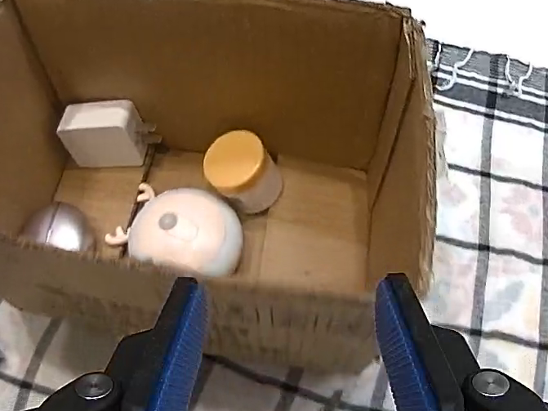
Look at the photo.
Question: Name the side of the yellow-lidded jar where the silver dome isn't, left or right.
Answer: right

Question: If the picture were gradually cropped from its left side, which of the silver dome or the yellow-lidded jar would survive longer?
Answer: the yellow-lidded jar

